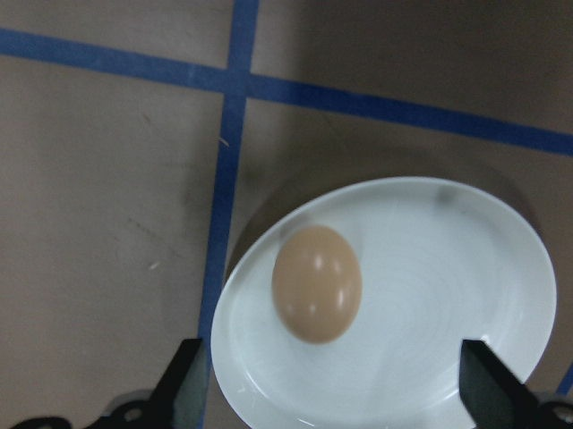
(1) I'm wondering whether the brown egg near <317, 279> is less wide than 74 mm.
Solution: Yep
